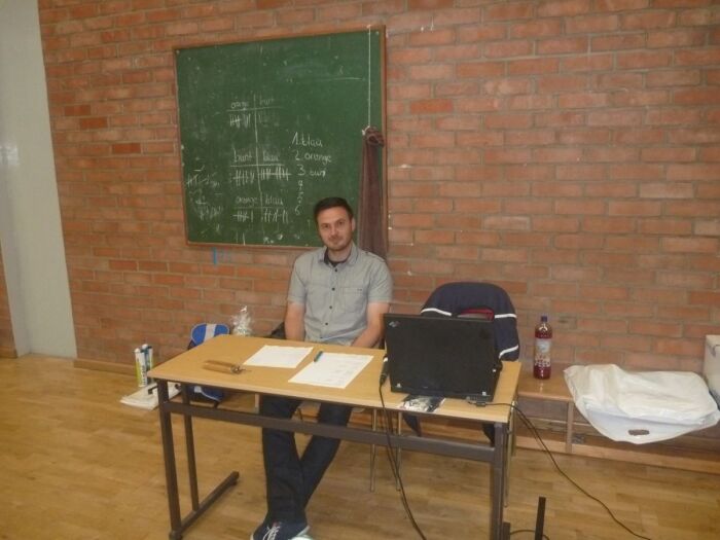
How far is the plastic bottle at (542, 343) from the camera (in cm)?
287.8
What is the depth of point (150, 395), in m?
3.70
